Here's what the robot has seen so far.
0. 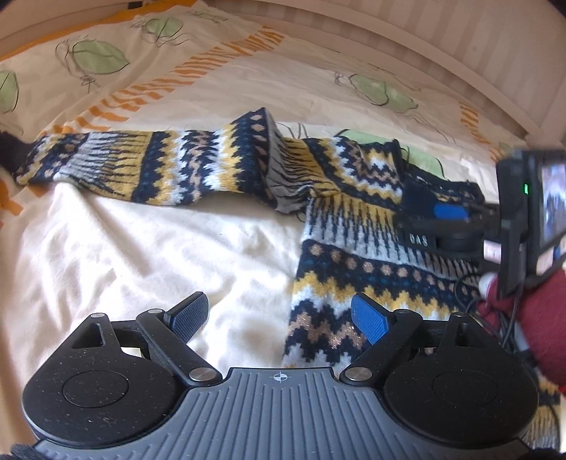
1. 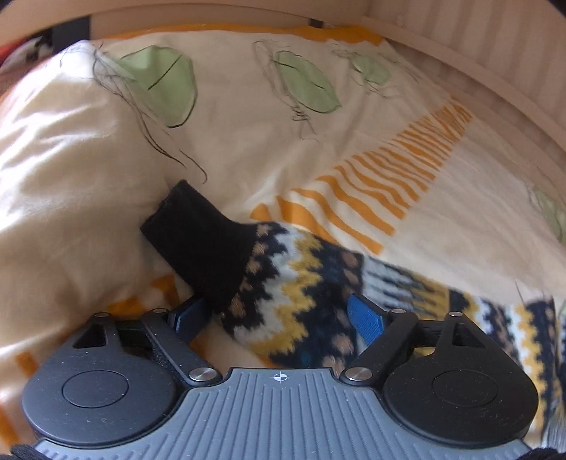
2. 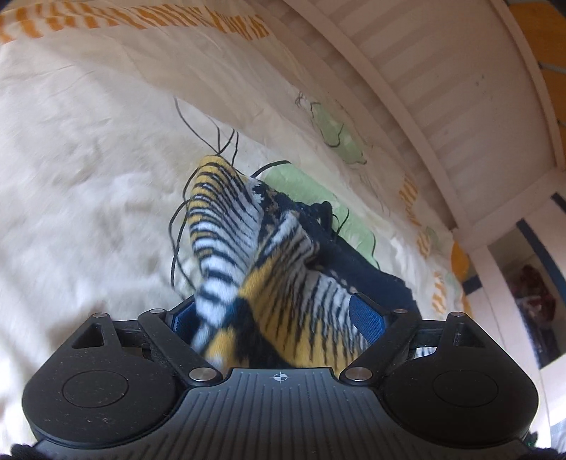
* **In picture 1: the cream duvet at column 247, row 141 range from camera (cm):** 25.0
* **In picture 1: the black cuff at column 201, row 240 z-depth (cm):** 13.5
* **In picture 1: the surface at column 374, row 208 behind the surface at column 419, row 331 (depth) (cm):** 15.6
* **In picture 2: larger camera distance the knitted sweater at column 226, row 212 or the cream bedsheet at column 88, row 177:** knitted sweater
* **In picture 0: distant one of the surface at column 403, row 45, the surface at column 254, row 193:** surface at column 403, row 45
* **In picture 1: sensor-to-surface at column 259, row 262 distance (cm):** 15.6
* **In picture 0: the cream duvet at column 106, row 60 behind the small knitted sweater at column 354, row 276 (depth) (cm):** 16.0
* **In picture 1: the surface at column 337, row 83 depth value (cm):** 41.1
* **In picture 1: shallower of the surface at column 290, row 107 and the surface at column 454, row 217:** surface at column 454, row 217
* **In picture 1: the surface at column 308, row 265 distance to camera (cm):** 16.3
